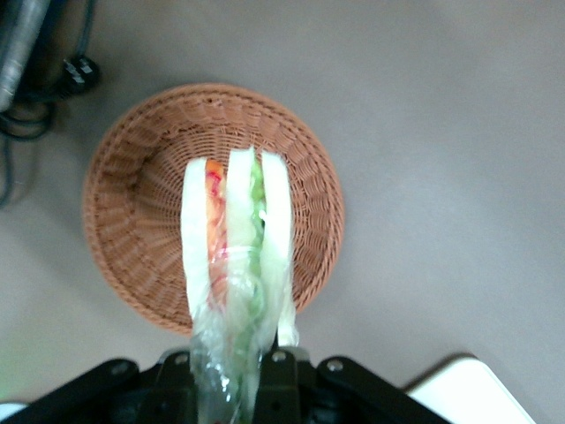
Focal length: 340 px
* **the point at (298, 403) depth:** 0.088 metres
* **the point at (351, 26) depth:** 0.382 metres
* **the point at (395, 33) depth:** 0.382 metres
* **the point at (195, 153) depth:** 0.393 metres
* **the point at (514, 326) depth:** 0.449 metres
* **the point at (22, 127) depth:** 0.399 metres
